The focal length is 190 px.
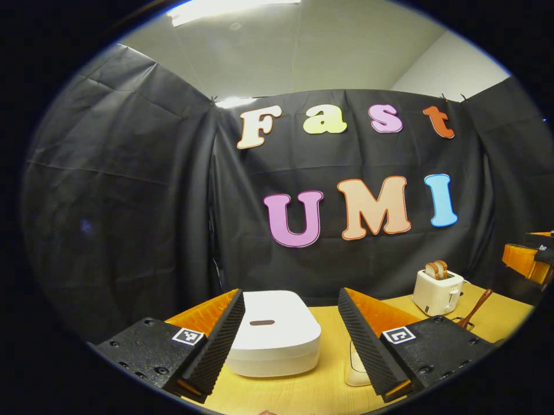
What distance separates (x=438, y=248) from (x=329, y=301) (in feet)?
1.971

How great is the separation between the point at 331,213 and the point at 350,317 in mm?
714

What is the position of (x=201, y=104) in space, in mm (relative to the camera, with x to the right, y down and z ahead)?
(-484, -731, 913)

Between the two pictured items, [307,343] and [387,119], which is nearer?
[307,343]

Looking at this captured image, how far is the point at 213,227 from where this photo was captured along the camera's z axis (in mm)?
894

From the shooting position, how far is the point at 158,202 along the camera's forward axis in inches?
23.30

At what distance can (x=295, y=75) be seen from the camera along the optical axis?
98.4cm

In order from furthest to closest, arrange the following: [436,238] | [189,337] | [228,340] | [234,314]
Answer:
[436,238] → [234,314] → [228,340] → [189,337]

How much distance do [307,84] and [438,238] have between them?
4.512 feet

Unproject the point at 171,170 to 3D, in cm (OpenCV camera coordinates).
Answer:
(-44.2, -17.3, 66.4)

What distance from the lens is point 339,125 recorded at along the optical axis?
0.804m

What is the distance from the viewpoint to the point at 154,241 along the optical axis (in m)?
0.546

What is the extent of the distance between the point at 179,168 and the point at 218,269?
0.587 meters

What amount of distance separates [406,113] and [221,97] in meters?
1.278

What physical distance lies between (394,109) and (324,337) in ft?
3.879

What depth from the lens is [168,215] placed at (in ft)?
2.061

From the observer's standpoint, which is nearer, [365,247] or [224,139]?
[365,247]

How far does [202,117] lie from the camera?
0.919 m

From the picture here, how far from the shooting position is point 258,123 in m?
0.973

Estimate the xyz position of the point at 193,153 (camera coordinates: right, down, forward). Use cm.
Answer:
(-42.9, -31.2, 83.9)

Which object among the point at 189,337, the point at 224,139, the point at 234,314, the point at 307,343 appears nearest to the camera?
the point at 189,337

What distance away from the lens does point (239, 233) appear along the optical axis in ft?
2.902

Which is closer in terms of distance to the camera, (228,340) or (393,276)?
(228,340)
